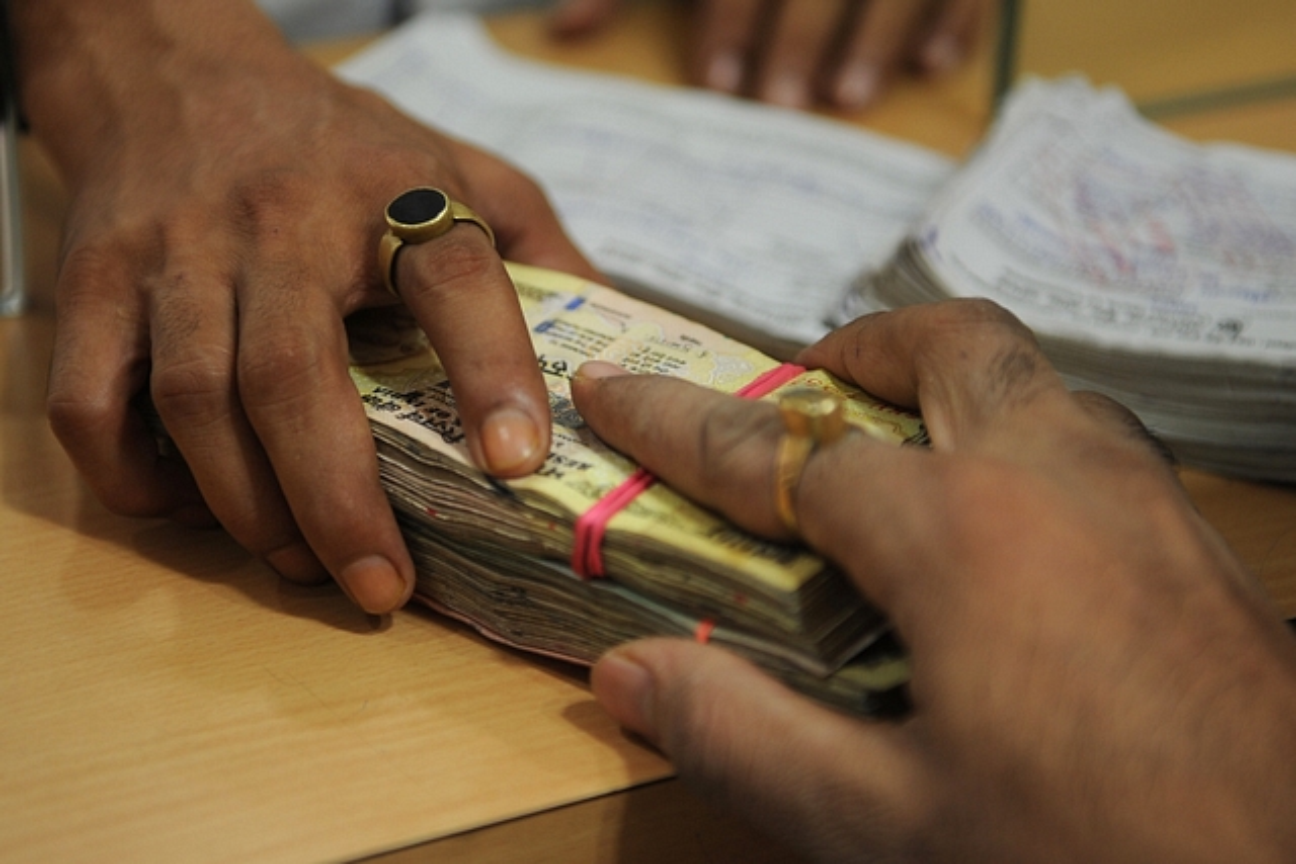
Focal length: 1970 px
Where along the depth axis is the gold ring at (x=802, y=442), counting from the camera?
0.339 metres

